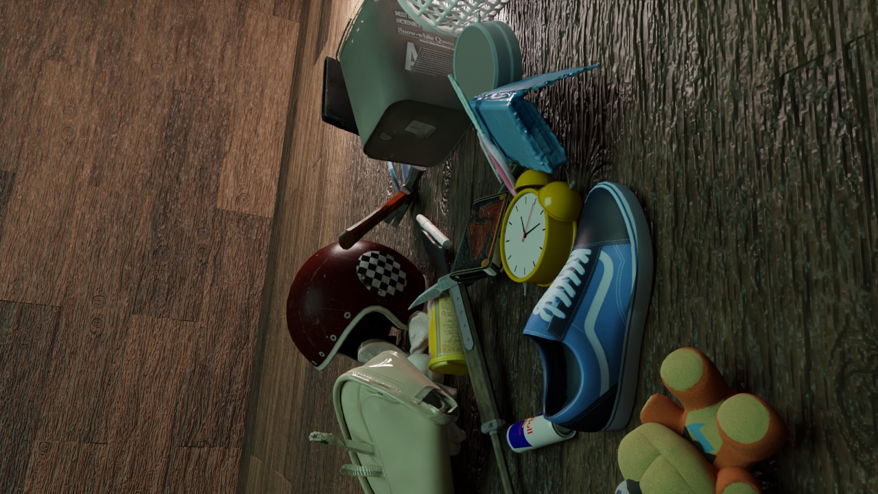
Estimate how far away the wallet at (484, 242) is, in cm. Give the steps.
Opposite edges: (502, 191), (471, 283)
Real size across the line of sight ~ 12.6 cm
Size in the image = sqrt((502 - 471)**2 + (283 - 191)**2) = 97 px
Focal length ~ 630 px
Depth = focal length * real size / size in the image = 630 * 12.6 / 97 = 81.8 cm
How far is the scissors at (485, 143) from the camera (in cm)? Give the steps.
Opposite edges: (448, 75), (515, 193)
Real size across the line of sight ~ 17.1 cm
Size in the image = sqrt((515 - 448)**2 + (193 - 75)**2) = 136 px
Depth = focal length * real size / size in the image = 630 * 17.1 / 136 = 79.2 cm
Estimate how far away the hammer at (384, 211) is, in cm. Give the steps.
Opposite edges: (405, 164), (348, 249)
Real size across the line of sight ~ 17.2 cm
Size in the image = sqrt((405 - 348)**2 + (249 - 164)**2) = 102 px
Depth = focal length * real size / size in the image = 630 * 17.2 / 102 = 106.2 cm
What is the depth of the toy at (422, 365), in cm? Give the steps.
Opposite edges: (384, 340), (452, 455)
Real size across the line of sight ~ 19.5 cm
Size in the image = sqrt((452 - 384)**2 + (455 - 340)**2) = 134 px
Depth = focal length * real size / size in the image = 630 * 19.5 / 134 = 91.7 cm
